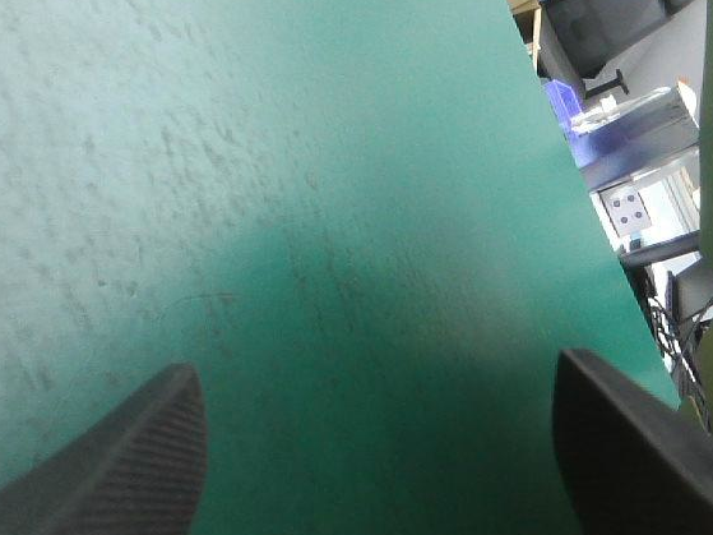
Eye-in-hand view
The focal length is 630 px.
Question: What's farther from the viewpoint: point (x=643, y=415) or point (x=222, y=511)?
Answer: Farther: point (x=222, y=511)

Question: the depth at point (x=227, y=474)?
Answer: Close to 7.3 inches.

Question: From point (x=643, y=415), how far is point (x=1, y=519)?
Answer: Around 3.2 inches.

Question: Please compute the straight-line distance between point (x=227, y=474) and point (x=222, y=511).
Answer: Around 0.4 inches.

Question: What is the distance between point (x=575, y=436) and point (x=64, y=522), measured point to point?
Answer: ~3.1 inches

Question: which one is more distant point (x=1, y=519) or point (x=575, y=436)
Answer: Probably point (x=575, y=436).

